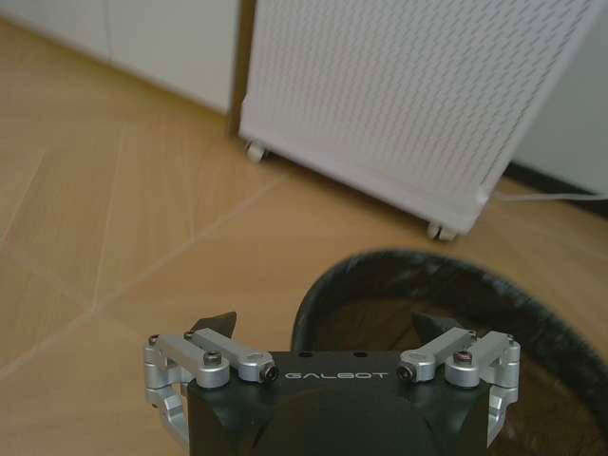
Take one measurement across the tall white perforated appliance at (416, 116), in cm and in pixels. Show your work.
Actual size ≈ 58.0 cm
Endpoints: (242, 116), (534, 116)
Apparent size = 534 − 242 = 292 px
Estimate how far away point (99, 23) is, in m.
0.97
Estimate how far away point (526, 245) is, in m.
0.87
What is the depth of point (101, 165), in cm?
77.1
